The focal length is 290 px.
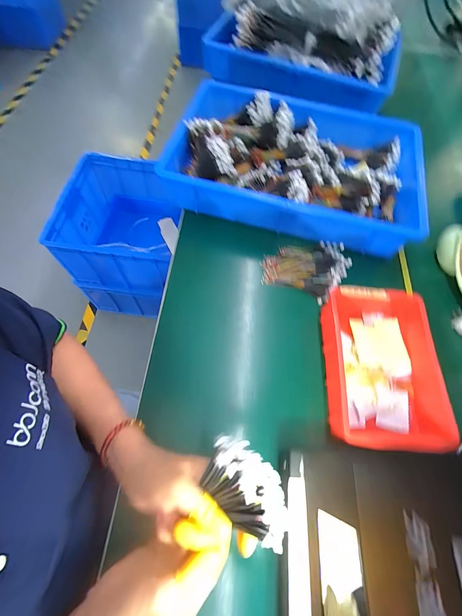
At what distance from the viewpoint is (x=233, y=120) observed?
586 millimetres

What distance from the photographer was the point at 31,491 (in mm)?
225

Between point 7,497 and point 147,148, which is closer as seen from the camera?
point 7,497

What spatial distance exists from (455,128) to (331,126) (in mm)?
765

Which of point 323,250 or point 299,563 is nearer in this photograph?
point 299,563

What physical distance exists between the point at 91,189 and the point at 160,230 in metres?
0.284

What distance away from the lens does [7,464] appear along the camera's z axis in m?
0.212

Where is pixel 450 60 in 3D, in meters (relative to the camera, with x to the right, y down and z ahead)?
(0.674, -0.759, 0.877)

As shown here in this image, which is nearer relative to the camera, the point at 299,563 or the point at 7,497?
the point at 7,497

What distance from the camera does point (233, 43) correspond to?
2.396 ft

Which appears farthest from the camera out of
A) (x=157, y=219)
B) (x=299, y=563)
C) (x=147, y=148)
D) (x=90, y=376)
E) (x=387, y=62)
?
(x=147, y=148)

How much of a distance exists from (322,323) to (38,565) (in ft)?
1.315

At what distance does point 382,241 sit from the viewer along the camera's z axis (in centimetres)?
47.3

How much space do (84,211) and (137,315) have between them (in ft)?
1.492

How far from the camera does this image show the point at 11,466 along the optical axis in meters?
0.214

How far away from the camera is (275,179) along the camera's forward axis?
564mm

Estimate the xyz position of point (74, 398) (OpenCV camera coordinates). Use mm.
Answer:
(-171, 98, 313)

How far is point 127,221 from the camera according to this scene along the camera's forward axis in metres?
1.149

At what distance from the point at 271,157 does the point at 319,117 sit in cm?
17.7

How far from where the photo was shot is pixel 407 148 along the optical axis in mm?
585

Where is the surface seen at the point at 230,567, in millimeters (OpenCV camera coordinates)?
(-1, 441, 486)

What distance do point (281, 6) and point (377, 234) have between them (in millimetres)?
631

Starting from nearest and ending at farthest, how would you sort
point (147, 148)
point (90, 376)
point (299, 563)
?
point (299, 563) → point (90, 376) → point (147, 148)
